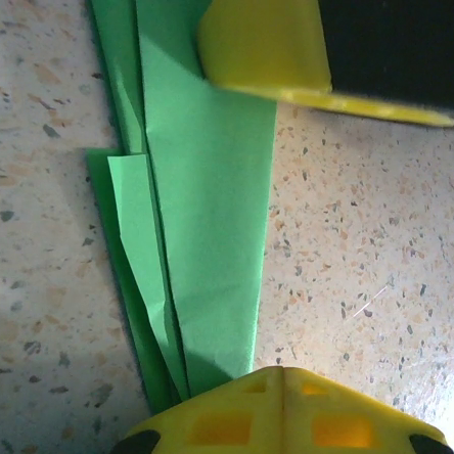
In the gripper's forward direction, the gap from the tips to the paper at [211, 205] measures 22 mm.
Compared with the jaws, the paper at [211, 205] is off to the left.
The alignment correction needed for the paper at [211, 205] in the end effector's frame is 18 mm left and 38 mm up.
